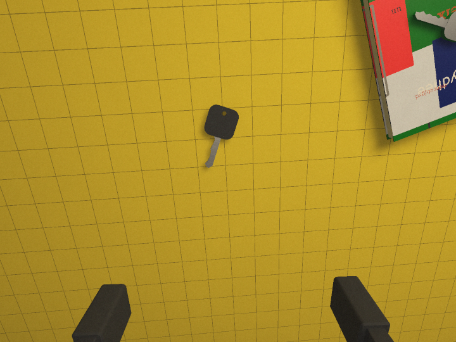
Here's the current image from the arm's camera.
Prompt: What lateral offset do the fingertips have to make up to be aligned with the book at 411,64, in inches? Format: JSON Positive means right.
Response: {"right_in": 6.1}

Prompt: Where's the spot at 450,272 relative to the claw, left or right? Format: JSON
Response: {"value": "right"}

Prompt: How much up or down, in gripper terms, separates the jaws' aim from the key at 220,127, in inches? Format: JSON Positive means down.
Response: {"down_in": -1.5}

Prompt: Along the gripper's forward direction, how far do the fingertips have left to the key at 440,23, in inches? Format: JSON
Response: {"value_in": 5.9}

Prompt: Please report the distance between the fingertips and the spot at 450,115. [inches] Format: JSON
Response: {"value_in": 10.2}

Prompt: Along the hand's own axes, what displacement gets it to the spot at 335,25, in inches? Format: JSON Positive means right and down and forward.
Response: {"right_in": 3.6, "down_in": -4.7, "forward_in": 6.4}

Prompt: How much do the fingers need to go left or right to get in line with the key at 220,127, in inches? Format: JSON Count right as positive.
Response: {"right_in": -0.2}

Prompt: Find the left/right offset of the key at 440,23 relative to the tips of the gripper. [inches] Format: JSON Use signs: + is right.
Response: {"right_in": 6.7}

